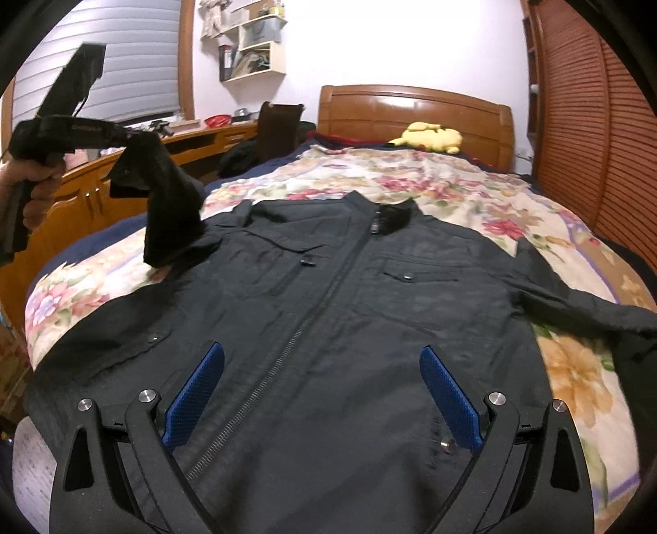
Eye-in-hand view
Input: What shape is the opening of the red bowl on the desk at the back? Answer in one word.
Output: Round
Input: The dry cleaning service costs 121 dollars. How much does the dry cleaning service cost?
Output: 121 dollars
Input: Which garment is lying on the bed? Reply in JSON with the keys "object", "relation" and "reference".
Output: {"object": "jacket", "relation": "on", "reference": "bed"}
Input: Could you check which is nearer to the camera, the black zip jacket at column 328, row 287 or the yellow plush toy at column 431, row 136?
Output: The black zip jacket is in front.
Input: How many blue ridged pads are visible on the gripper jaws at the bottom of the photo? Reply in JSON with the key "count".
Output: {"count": 2}
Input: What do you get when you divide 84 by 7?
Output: Dividing 84 by 7 gives 12.
